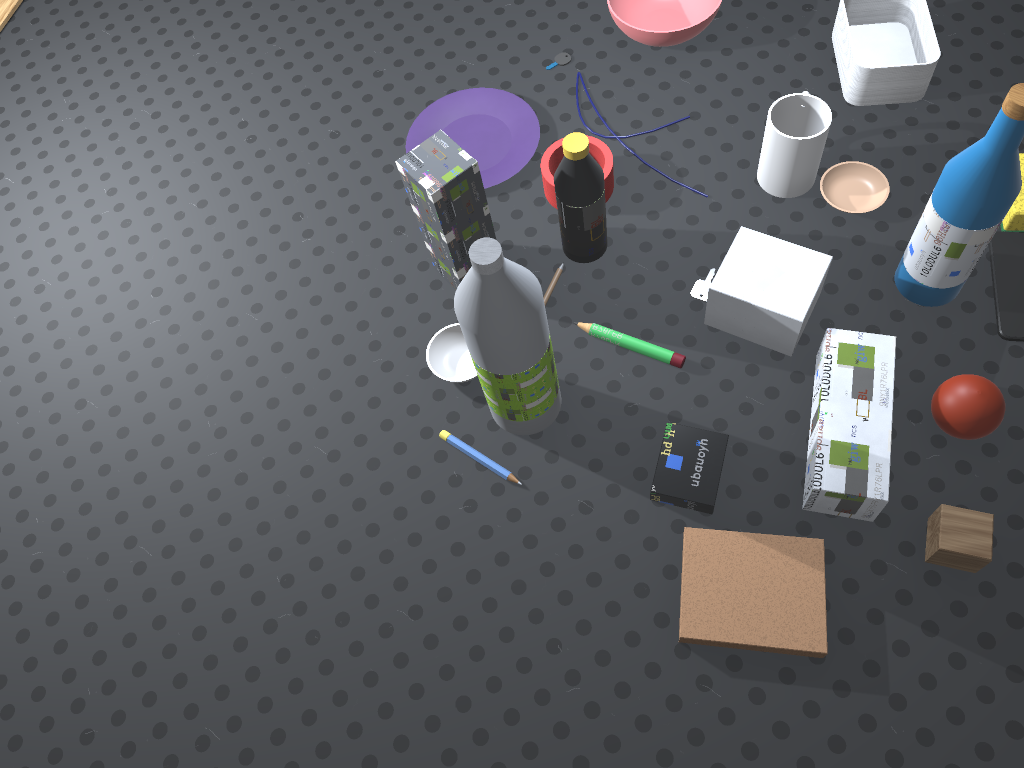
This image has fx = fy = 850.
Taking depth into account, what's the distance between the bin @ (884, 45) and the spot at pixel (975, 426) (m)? It comes to 0.625 meters.
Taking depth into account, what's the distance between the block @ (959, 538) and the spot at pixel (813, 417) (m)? It comes to 0.192 meters.
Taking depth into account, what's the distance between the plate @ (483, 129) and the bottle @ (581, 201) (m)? It comes to 0.311 meters.
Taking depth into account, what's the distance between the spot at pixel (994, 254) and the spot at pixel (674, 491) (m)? It comes to 0.506 meters.
